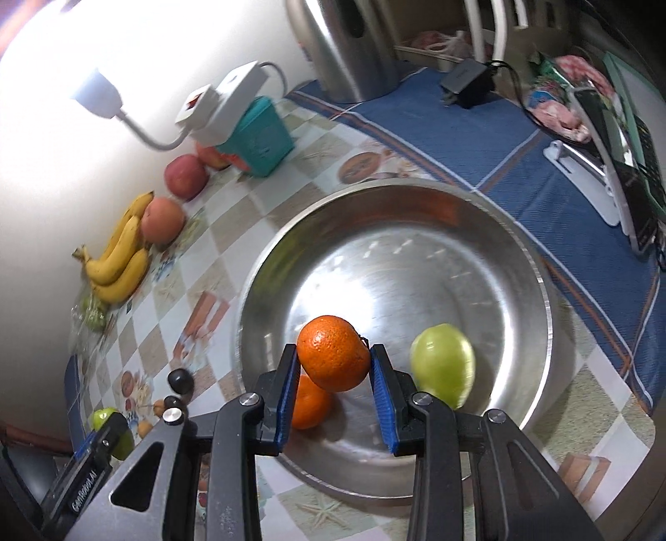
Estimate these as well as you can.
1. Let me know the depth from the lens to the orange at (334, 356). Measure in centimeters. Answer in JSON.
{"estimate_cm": 10.1}
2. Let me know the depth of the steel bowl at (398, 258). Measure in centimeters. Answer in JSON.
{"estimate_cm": 19.8}
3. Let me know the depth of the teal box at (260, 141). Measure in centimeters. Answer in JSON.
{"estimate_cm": 25.5}
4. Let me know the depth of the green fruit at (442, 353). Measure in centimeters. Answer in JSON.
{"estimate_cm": 13.0}
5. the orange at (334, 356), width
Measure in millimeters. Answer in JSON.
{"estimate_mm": 28}
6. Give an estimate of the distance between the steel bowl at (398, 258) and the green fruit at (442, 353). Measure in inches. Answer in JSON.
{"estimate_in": 3.6}
